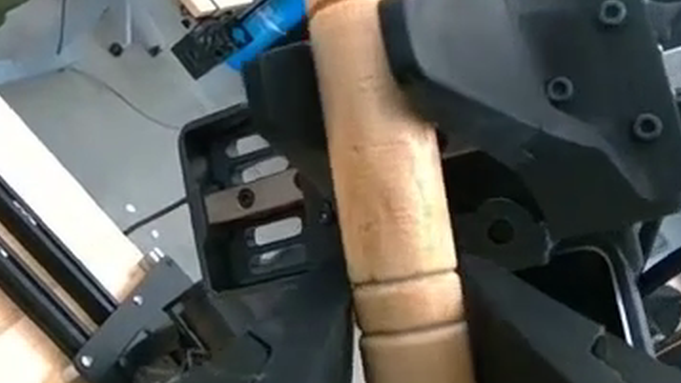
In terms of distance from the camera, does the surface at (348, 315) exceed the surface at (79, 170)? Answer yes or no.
no
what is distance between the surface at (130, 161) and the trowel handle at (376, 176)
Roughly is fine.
The distance is about 248 centimetres.
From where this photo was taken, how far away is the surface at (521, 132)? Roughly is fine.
I'd estimate 10 centimetres.
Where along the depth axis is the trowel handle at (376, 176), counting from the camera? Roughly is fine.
About 9 centimetres from the camera.
